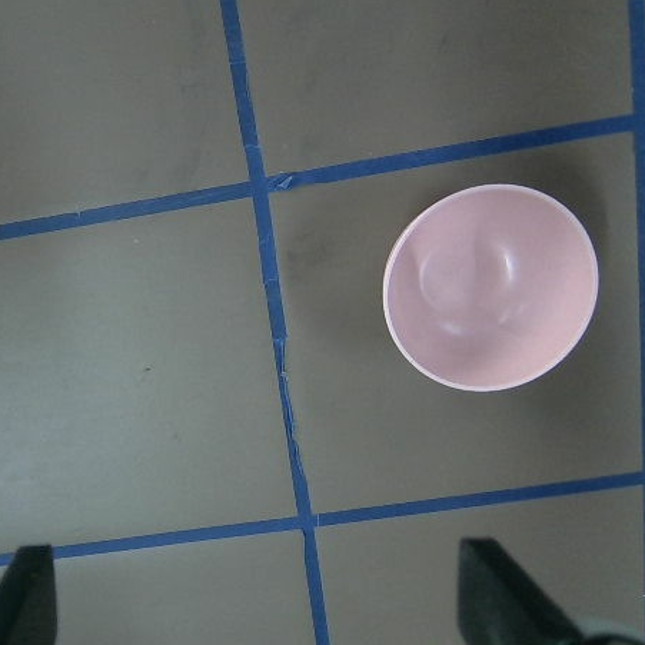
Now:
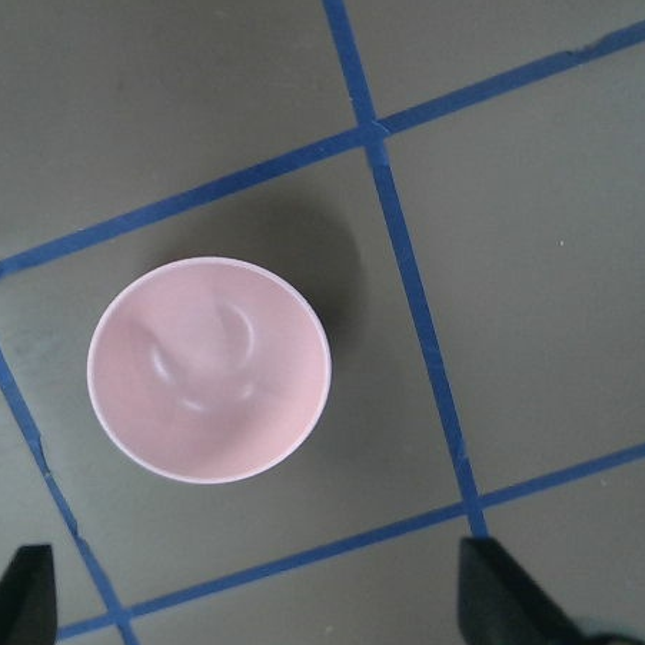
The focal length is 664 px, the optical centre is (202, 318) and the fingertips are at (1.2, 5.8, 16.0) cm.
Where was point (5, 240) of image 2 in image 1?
[308, 155]
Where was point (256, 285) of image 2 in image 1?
[537, 223]
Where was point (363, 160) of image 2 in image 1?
[630, 144]
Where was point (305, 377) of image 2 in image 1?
[562, 314]
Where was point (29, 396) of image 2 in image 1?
[287, 299]
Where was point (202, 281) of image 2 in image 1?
[487, 213]
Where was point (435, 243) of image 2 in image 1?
out of view
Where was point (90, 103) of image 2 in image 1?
[415, 50]
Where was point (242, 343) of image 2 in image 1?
[496, 282]
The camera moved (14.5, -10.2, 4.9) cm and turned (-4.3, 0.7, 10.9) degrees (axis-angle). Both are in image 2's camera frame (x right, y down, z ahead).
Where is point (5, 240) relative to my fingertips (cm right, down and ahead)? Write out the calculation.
Same point in image 1: (308, 155)
Lens distortion: small
Without the rotation = (308, 155) rotated by (4.3, -0.7, -10.9) degrees = (264, 85)
Disparity in x = 264 - 5 = 259 px
Pixels from centre = 264 - 202 = 62 px
Depth = (focal length * move right - pixels from centre * move ahead) / disparity = (664 * 14.5 - 62 * 4.9) / 259 = (9628 - 303.8) / 259 = 9324.2 / 259 = 36.0 cm
Right of the camera = (x - centre x) * depth / focal length = (5 - 202) * 36.0 / 664 = -10.7 cm
Down from the camera = (y - centre y) * depth / focal length = (240 - 318) * 36.0 / 664 = -4.2 cm
From the fingertips = (right, down, depth) - fingertips = (-10.7, -4.2, 36.0) - (1.2, 5.8, 16.0) = (-11.9, -10.0, 20.0) cm
Between the fingers? no
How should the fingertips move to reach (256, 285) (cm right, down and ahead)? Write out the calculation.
Same point in image 1: (537, 223)
Lens distortion: small
Without the rotation = (537, 223) rotated by (4.3, -0.7, -10.9) degrees = (504, 111)
Disparity in x = 504 - 256 = 248 px
Pixels from centre = 504 - 202 = 302 px
Depth = (focal length * move right - pixels from centre * move ahead) / disparity = (664 * 14.5 - 302 * 4.9) / 248 = (9628 - 1479.8) / 248 = 8148.2 / 248 = 32.9 cm
Right of the camera = (x - centre x) * depth / focal length = (256 - 202) * 32.9 / 664 = 2.7 cm
Down from the camera = (y - centre y) * depth / focal length = (285 - 318) * 32.9 / 664 = -1.6 cm
From the fingertips = (right, down, depth) - fingertips = (2.7, -1.6, 32.9) - (1.2, 5.8, 16.0) = (1.5, -7.4, 16.9) cm
Between the fingers? no
